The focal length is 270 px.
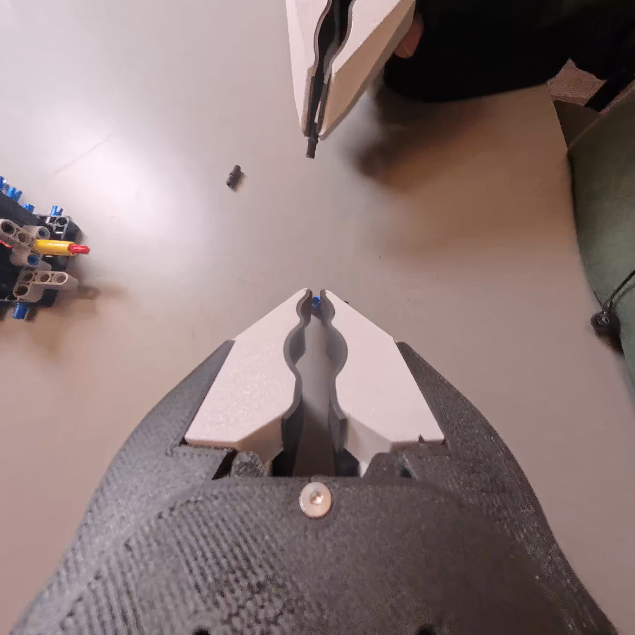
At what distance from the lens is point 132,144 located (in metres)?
0.190

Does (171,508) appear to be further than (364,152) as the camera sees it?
No

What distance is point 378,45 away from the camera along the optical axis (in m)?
0.120

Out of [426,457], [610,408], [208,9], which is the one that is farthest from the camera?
[208,9]

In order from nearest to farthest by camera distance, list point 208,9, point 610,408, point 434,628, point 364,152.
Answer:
point 434,628 < point 610,408 < point 364,152 < point 208,9

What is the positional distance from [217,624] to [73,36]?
1.228ft

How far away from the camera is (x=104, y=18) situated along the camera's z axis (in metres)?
0.226

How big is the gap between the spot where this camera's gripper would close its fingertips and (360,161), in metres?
0.118

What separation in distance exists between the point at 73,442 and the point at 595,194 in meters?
0.353

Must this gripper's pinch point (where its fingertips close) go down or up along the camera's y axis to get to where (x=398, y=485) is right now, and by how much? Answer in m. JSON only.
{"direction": "down", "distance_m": 0.047}

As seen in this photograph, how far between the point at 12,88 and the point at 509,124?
0.386 metres

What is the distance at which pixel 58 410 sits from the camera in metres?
0.137

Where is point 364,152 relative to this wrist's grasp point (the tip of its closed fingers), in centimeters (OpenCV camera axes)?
(3.6, -11.1, 5.1)

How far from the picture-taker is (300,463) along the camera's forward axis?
0.138 metres

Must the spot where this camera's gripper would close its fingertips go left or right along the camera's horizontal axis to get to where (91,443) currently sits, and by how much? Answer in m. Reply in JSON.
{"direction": "left", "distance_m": 0.113}

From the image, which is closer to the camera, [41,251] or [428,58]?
[41,251]

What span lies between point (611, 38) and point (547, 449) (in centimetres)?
34.2

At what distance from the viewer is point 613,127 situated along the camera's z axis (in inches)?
7.22

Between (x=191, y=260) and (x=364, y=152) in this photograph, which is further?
(x=364, y=152)

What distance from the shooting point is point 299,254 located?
17.4cm

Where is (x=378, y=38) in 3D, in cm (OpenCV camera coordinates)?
(2.7, -12.5, 11.9)

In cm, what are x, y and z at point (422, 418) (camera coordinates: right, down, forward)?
(2.7, 2.6, 6.9)

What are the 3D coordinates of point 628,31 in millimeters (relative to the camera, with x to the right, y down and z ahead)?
(257, -236, 220)

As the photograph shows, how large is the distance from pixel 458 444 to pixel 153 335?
0.511 ft

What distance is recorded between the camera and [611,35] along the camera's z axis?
22.4cm

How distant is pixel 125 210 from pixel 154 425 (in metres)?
0.167

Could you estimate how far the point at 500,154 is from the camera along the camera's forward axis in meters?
0.212
